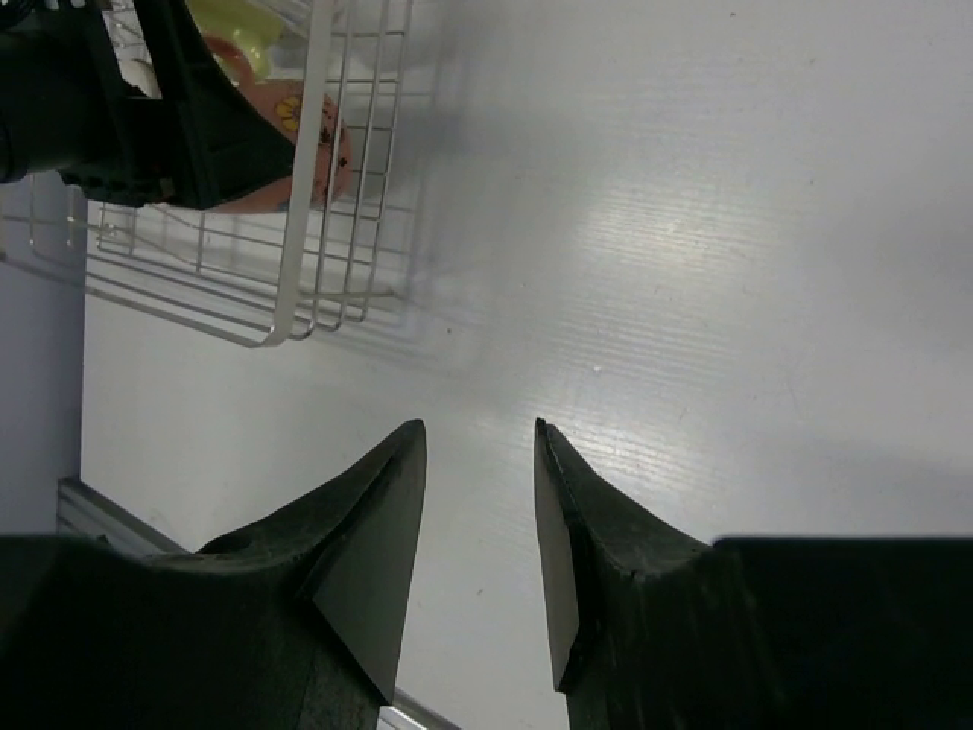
The distance separating the dish rack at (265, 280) from the fingertips is 0.407 meters.
